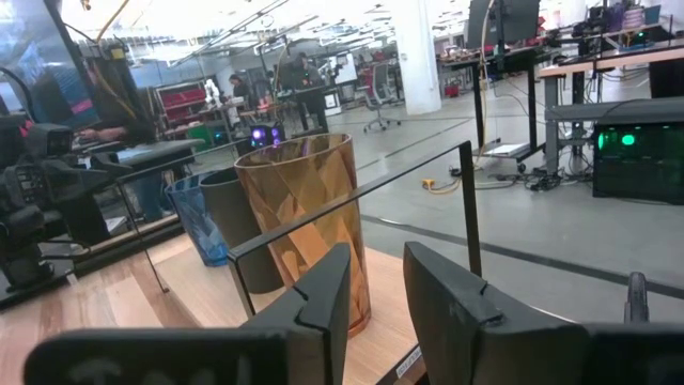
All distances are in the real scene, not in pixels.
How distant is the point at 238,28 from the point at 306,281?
5.284m

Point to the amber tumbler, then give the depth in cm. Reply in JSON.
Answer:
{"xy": [299, 187], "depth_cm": 23.4}

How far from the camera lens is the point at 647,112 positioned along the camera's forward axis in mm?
2108

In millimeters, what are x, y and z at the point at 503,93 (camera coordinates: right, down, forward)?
(1764, -1102, 3777)

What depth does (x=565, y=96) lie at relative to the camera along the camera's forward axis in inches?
110.13

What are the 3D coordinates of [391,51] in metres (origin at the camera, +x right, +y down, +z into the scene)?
(0.748, -2.175, 5.286)

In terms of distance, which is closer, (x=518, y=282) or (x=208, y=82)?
(x=518, y=282)

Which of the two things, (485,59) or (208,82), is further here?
(208,82)

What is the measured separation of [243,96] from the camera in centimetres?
464.6

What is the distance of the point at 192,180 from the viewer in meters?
0.496

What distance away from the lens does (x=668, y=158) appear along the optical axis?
206.7cm

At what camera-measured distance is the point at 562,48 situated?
2.843 m

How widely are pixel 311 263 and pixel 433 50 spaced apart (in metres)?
5.351

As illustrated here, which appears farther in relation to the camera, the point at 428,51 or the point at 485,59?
the point at 428,51

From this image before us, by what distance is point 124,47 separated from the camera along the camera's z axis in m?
1.358

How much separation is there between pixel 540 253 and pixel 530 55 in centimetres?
175.0

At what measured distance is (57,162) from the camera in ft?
1.725

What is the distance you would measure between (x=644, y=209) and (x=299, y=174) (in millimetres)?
2667
